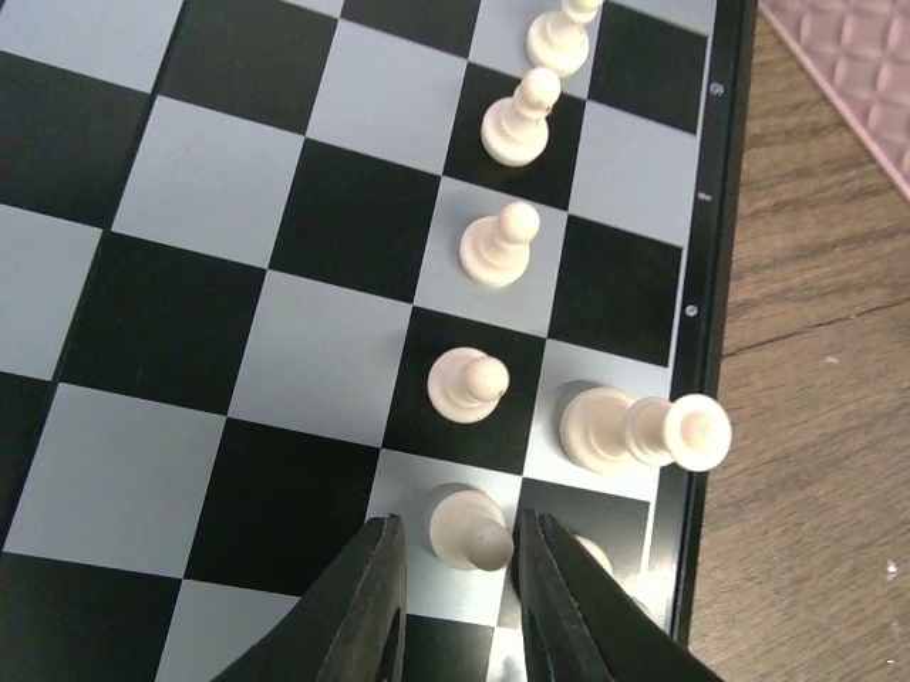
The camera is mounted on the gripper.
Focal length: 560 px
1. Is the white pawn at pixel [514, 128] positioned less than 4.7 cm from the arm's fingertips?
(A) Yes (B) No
(B)
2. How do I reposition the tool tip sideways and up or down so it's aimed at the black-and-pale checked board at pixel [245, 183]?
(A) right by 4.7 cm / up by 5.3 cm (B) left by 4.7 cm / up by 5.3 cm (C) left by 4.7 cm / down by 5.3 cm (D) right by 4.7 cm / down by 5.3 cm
(B)
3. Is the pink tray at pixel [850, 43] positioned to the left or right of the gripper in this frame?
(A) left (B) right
(B)
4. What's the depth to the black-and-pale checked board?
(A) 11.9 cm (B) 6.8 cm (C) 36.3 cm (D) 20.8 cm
(A)
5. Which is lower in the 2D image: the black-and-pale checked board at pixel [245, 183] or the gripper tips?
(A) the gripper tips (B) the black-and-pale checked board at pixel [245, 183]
(A)
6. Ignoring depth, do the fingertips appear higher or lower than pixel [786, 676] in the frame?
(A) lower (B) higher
(B)
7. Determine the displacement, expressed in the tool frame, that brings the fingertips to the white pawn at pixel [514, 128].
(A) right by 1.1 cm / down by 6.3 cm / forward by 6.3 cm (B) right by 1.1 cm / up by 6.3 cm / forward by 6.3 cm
(B)
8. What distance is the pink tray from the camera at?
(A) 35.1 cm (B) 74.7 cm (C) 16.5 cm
(C)
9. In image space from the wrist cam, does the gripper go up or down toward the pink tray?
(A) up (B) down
(A)
